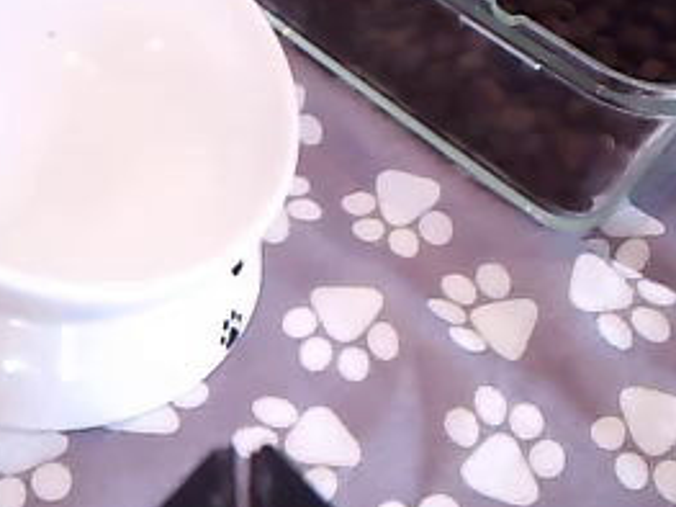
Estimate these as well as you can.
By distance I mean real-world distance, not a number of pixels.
- What's the length of the vector from pixel (165, 240) to pixel (176, 243)? No need to be exact.
- 3 millimeters
- From pixel (289, 451), how far is pixel (597, 266)? No need to be exact.
- 113 millimeters
- Does the gap between the lens and the glossy white ceramic pedestal bowl seen at (37, 91) exceed 200 millimeters?
- Yep
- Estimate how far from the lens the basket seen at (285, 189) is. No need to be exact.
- No basket in this image
